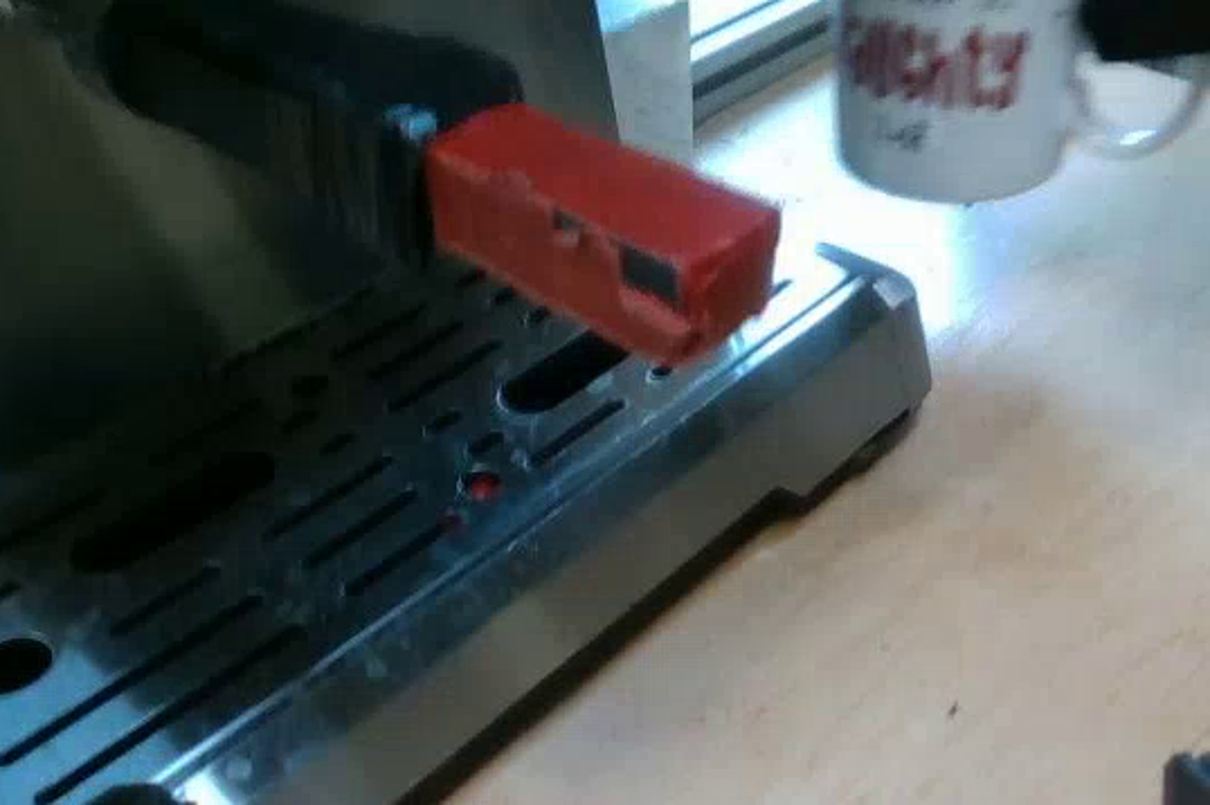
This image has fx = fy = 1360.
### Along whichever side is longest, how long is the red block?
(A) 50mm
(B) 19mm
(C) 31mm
A

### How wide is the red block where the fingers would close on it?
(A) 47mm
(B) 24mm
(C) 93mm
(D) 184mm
B

